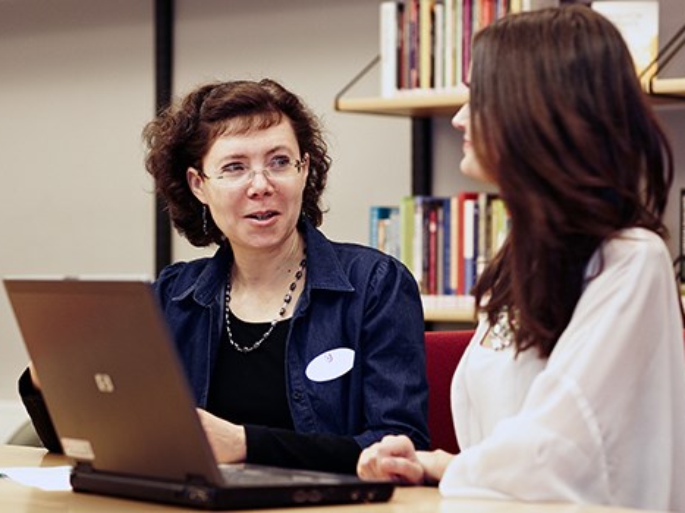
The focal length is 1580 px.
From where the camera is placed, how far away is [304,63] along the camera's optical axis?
4.91 metres

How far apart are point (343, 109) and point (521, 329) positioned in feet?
7.62

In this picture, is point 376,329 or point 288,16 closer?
point 376,329

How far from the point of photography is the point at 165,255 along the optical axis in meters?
5.17

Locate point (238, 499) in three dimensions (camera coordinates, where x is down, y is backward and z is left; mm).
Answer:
(282, -1833, 121)

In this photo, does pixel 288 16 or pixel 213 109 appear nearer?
pixel 213 109

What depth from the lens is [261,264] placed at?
2.77 metres

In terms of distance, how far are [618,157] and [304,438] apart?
68 cm

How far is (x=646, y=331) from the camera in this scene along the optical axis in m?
2.01

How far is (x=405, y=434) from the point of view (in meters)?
2.51

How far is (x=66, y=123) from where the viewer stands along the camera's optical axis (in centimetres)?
545

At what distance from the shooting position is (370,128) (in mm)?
4786

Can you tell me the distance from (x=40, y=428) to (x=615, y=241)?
1066 millimetres

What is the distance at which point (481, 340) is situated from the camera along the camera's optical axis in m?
2.27

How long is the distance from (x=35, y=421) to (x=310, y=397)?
1.50 feet

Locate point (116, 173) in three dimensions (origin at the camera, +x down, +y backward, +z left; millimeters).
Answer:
(-281, -5326, 764)

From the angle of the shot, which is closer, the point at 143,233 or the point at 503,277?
the point at 503,277

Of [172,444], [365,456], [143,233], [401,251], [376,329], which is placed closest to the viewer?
[172,444]

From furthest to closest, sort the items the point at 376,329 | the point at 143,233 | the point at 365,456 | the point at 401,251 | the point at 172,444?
1. the point at 143,233
2. the point at 401,251
3. the point at 376,329
4. the point at 365,456
5. the point at 172,444

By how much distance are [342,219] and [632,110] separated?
2.81 meters

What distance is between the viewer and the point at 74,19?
545cm

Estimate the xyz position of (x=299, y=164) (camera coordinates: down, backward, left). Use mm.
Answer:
(-162, -2798, 75)

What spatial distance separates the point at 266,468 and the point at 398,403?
483 millimetres
